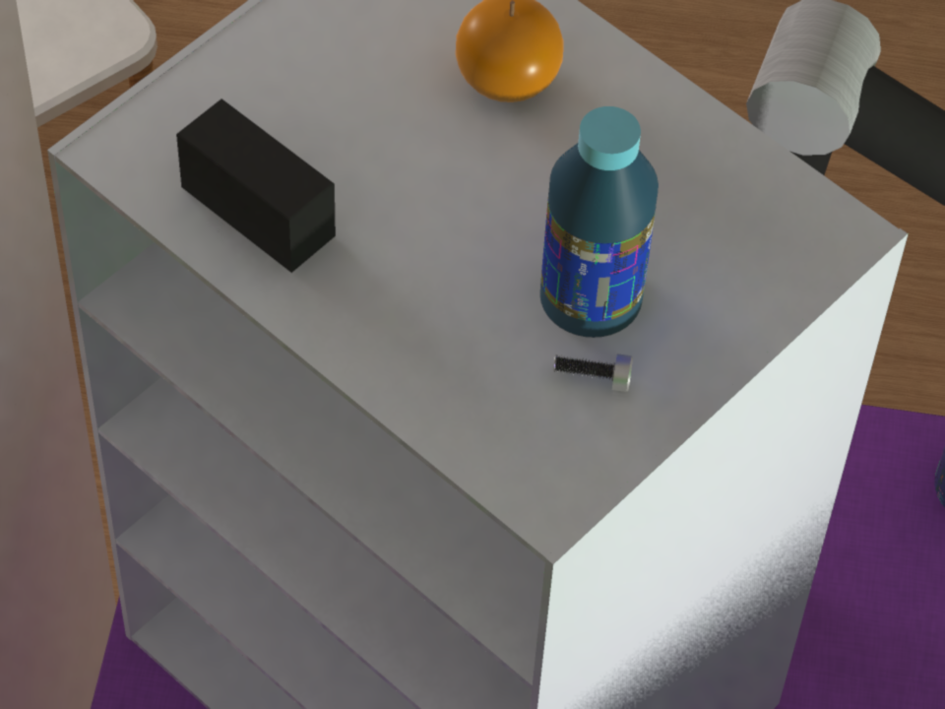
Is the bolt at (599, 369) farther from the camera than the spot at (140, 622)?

No

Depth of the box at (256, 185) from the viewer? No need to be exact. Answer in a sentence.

The picture puts the box at (256, 185) at a depth of 1.4 m.

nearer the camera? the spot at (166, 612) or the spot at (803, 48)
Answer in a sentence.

In this photo, of the spot at (166, 612) and the spot at (803, 48), the one closer to the camera is the spot at (803, 48).

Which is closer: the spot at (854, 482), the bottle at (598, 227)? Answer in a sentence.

Measured from the camera, the closer of the spot at (854, 482) and the bottle at (598, 227) is the bottle at (598, 227).

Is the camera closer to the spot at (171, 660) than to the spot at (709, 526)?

No

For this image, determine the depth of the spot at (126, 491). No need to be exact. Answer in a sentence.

The camera depth at the spot at (126, 491) is 1.8 m.

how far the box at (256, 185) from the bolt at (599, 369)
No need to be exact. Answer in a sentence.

A straight line from the box at (256, 185) to the bolt at (599, 369) would be 0.2 m long.

